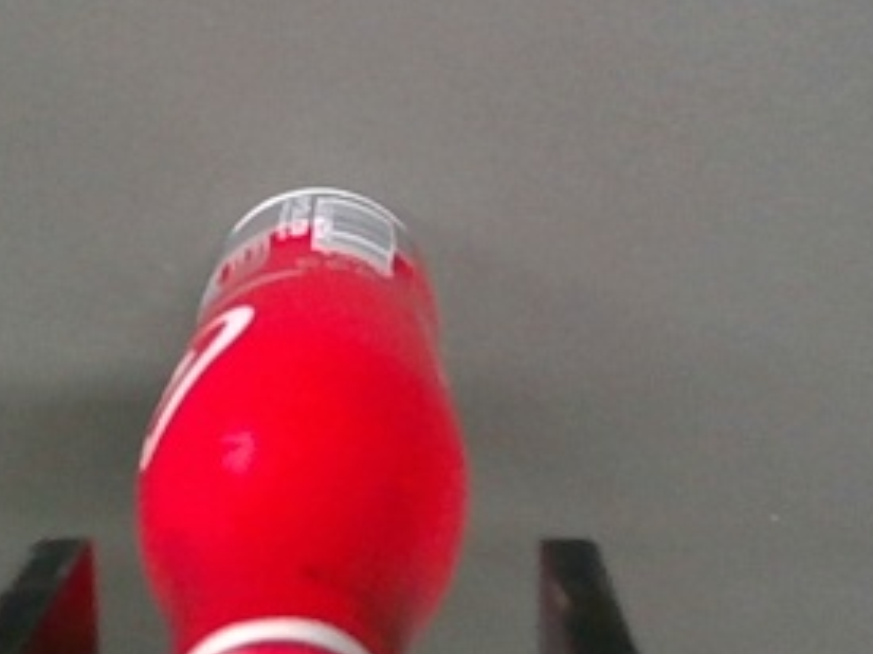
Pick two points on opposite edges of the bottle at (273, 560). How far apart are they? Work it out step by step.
Real span ≈ 4.1 cm
Edge pixels: (142, 558), (454, 563)
Span in pixels = √((454 - 142)² + (563 - 558)²) = 312 px
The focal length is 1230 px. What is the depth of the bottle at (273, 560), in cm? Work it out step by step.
Depth = focal length · real span / span in pixels = 1230 · 4.1 / 312 = 16.2 cm
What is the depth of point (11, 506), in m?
0.302
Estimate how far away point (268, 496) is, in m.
0.150
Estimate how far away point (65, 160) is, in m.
0.285
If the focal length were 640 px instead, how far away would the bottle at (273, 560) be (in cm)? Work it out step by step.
Depth = focal length · real span / span in pixels = 640 · 4.1 / 312 = 8.4 cm
